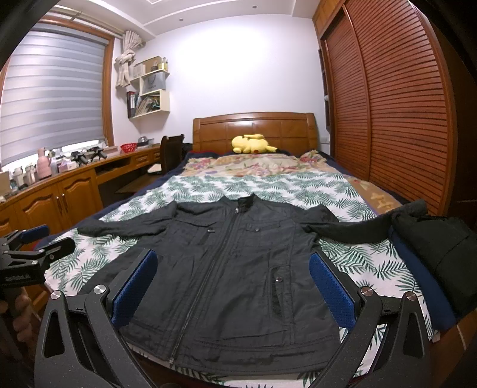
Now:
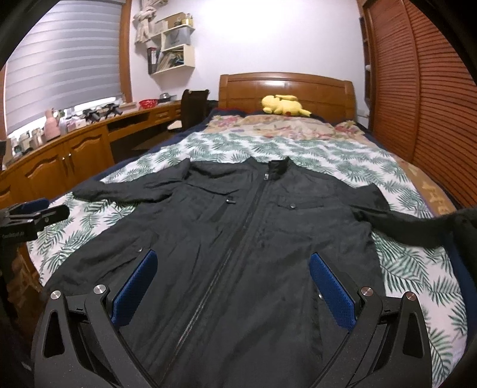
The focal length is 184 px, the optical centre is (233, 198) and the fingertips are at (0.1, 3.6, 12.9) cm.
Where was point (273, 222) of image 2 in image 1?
[243, 242]
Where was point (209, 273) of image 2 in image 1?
[202, 275]
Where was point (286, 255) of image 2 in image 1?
[252, 260]
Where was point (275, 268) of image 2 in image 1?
[245, 267]
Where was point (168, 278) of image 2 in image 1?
[175, 281]
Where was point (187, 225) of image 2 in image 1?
[182, 249]
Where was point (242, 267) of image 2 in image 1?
[223, 269]
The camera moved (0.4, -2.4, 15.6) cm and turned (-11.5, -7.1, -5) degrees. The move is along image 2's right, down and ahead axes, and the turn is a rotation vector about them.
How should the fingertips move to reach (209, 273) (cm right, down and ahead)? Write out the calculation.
In image 1: (202, 275)
Lens distortion: small
With the camera's turn undone = (202, 275) rotated by (11.5, 7.1, 5) degrees = (222, 232)
Disparity in y = 232 - 273 = -41 px
Pixels from centre = 232 - 198 = 34 px
Depth = (focal length * move down - pixels from centre * move ahead) / disparity = (184 * (-2.4) - 34 * 15.6) / (-41) = (-441.6 - 530.4) / (-41) = -972 / (-41) = 23.7 cm
Right of the camera: about -3.3 cm
Down from the camera: about 10.3 cm
Offset = (right, down, depth) - fingertips = (-3.3, 10.3, 23.7) - (0.1, 3.6, 12.9) = (-3.4, 6.7, 10.8) cm
Would closing now pinch that exact spot? no
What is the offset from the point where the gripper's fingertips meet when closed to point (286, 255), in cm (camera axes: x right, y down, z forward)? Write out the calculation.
In image 1: (252, 260)
Lens distortion: small
With the camera's turn undone = (252, 260) rotated by (11.5, 7.1, 5) degrees = (270, 224)
Disparity in y = 224 - 255 = -31 px
Pixels from centre = 224 - 198 = 26 px
Depth = (focal length * move down - pixels from centre * move ahead) / disparity = (184 * (-2.4) - 26 * 15.6) / (-31) = (-441.6 - 405.6) / (-31) = -847.2 / (-31) = 27.3 cm
Right of the camera: about 8.4 cm
Down from the camera: about 9.2 cm
Offset = (right, down, depth) - fingertips = (8.4, 9.2, 27.3) - (0.1, 3.6, 12.9) = (8.3, 5.6, 14.4) cm
Would closing now pinch that exact spot? no
